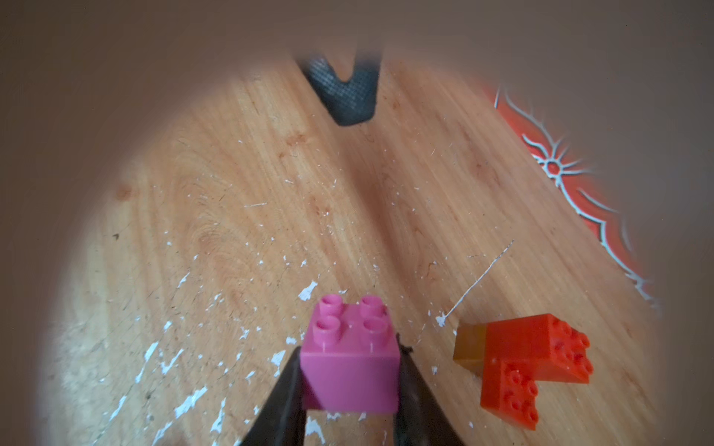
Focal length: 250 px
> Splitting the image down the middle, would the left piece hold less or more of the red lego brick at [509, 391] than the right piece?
less
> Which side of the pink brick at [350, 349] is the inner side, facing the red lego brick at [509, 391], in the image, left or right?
right
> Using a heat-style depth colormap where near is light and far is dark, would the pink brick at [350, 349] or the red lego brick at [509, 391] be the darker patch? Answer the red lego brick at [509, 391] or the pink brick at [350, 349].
the red lego brick
